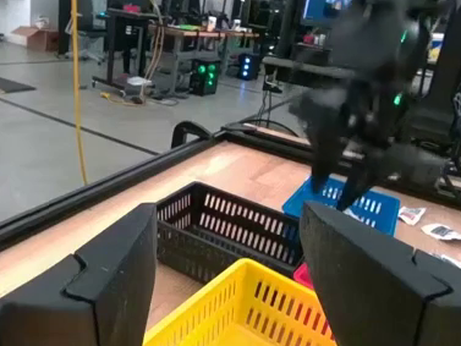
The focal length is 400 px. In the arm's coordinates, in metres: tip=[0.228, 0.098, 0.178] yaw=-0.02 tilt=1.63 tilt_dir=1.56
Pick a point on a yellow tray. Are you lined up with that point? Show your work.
Yellow tray: pixel (250, 319)
Where the gripper would land if lowered straight down: below the picture
Gap right in the picture ≈ 0.066 m
Gap up in the picture ≈ 0.167 m
Picture right, in the arm's axes = (cos(yaw), sin(yaw)) = (cos(-0.02), sin(-0.02)) = (1.000, -0.020)
Picture up, in the arm's axes = (-sin(yaw), cos(yaw)) = (0.020, 1.000)
Move = gap right × picture right + gap up × picture up = 0.066 × (1.000, -0.020) + 0.167 × (0.020, 1.000) = (0.069, 0.166) m
New position = tip + move = (0.228, 0.098) + (0.069, 0.166) = (0.297, 0.264) m
Length of the move = √(0.069² + 0.166²) = 0.180 m
Lined up (within 0.02 m)? 0.180 ≥ 0.02, so no
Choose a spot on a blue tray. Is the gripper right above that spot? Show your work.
Blue tray: pixel (377, 207)
Where the gripper would land if lowered straight down: below the picture
Gap right in the picture ≈ 0.246 m
Gap up in the picture ≈ 0.350 m
Picture right, in the arm's axes = (cos(yaw), sin(yaw)) = (cos(-0.02), sin(-0.02)) = (1.000, -0.020)
Picture up, in the arm's axes = (-sin(yaw), cos(yaw)) = (0.020, 1.000)
Move = gap right × picture right + gap up × picture up = 0.246 × (1.000, -0.020) + 0.350 × (0.020, 1.000) = (0.253, 0.345) m
New position = tip + move = (0.228, 0.098) + (0.253, 0.345) = (0.481, 0.443) m
Length of the move = √(0.253² + 0.345²) = 0.428 m
Lined up (within 0.02 m)? 0.428 ≥ 0.02, so no
